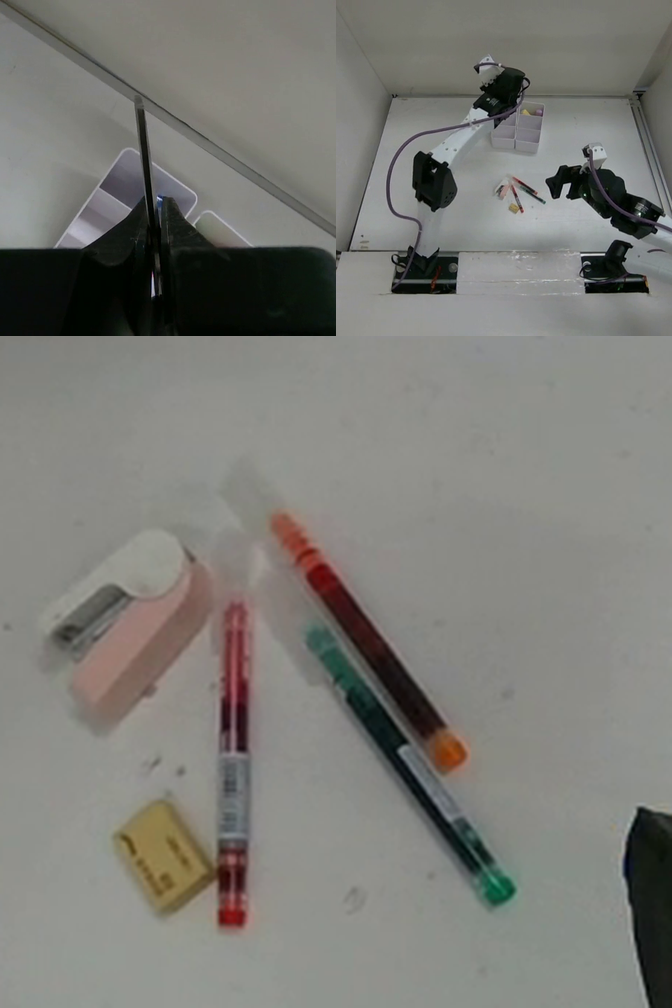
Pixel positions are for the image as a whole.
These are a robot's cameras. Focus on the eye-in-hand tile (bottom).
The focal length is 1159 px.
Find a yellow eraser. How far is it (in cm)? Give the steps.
Location: (168, 857)
Edge pixels: (135, 815), (191, 897)
Apparent size = sqrt((191 - 135)^2 + (897 - 815)^2) = 99 px
True size ≈ 3.5 cm
Distance = focal length * true size / apparent size = 1159 * 3.5 / 99 = 41.0 cm
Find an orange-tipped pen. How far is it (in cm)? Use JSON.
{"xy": [366, 646], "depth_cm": 39.1}
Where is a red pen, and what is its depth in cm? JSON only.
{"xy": [228, 766], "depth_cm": 39.2}
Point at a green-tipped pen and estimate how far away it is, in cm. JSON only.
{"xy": [412, 772], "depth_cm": 37.3}
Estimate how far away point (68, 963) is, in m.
0.40
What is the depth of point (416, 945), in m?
0.36
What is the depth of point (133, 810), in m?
0.41
